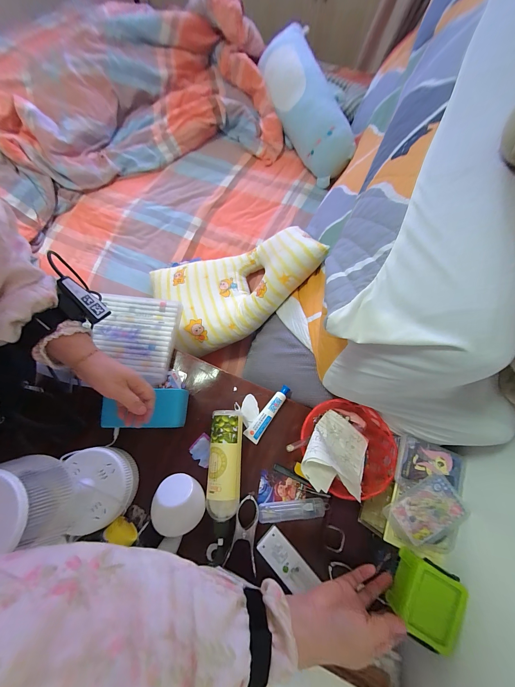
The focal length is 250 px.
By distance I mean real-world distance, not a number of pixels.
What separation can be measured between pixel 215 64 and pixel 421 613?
201.0 centimetres

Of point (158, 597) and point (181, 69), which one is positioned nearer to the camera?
point (158, 597)

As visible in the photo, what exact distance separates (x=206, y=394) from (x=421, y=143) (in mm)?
573

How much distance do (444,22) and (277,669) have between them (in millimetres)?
1258

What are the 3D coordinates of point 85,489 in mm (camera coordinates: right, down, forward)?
(-272, 230, 402)

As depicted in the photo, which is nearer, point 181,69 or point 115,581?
point 115,581

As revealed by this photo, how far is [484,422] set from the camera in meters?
0.304

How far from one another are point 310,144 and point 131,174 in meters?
0.772

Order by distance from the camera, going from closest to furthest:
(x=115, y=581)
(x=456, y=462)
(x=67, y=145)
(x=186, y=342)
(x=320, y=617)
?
1. (x=115, y=581)
2. (x=320, y=617)
3. (x=456, y=462)
4. (x=186, y=342)
5. (x=67, y=145)

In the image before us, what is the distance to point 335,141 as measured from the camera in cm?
92.8

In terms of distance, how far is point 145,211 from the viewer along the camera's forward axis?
0.981 metres

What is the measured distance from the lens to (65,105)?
3.398 ft

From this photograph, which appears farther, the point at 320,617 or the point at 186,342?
the point at 186,342

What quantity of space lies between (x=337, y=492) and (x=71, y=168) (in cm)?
139.3

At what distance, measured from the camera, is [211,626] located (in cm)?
23.9

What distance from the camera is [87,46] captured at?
109.5 cm

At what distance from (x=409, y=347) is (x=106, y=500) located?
0.497 meters

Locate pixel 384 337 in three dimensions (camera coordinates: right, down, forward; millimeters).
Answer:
(131, -6, 261)

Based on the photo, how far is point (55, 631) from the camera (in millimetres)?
185

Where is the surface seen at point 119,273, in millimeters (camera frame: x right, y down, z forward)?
(-485, -247, 897)

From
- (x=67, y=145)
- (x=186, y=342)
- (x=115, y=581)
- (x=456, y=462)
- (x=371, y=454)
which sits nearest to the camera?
(x=115, y=581)

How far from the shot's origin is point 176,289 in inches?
30.95

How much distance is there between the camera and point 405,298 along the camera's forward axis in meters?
0.263
